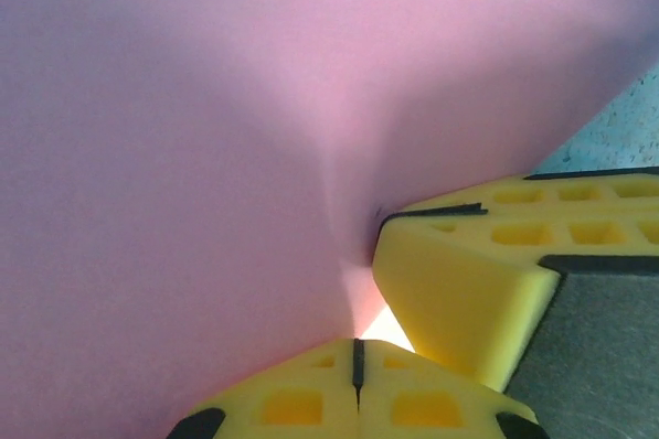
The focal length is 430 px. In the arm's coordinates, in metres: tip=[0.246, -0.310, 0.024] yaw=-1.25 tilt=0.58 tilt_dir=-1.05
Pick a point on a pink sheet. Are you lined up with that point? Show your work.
Pink sheet: pixel (222, 107)
Where the gripper would land: (332, 334)
Gap right in the image ≈ -0.021 m
Gap up in the image ≈ 0.055 m
Image right, in the arm's axes = (cos(yaw), sin(yaw)) = (cos(-1.25), sin(-1.25)) = (0.315, -0.949)
Image up, in the arm's axes = (-sin(yaw), cos(yaw)) = (0.949, 0.315)
Move = gap right * image right + gap up * image up = -0.021 * (0.315, -0.949) + 0.055 * (0.949, 0.315) = (0.046, 0.037) m
Goal = tip + move = (0.246, -0.310) + (0.046, 0.037) = (0.292, -0.273) m
Length of the move = sqrt(0.046^2 + 0.037^2) = 0.059 m
Lined up (within 0.02 m)? 0.059 >= 0.02, so no
